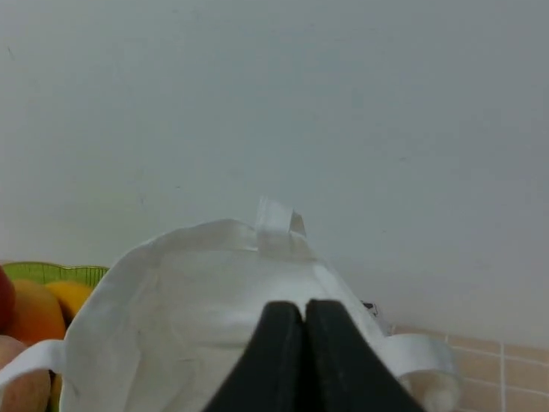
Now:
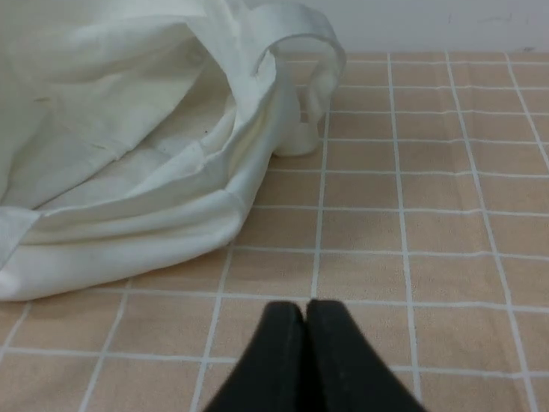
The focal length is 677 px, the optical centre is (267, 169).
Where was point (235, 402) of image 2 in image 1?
on the gripper
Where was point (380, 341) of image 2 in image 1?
out of view
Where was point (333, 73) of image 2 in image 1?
[453, 394]
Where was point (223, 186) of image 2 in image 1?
out of view
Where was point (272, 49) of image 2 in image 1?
[400, 375]
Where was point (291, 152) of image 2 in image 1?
out of view
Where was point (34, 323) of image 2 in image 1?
out of view
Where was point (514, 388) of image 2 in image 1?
out of view
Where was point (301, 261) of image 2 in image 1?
out of view
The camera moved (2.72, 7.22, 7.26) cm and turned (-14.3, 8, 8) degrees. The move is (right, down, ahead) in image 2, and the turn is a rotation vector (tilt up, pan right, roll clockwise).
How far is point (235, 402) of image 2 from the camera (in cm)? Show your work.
Match in image 1: it moves with the camera, so can't triangulate
Estimated depth ~ 8.4 cm
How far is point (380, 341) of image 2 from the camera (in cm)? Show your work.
Match in image 1: out of view, so can't triangulate
Estimated depth ~ 30.9 cm
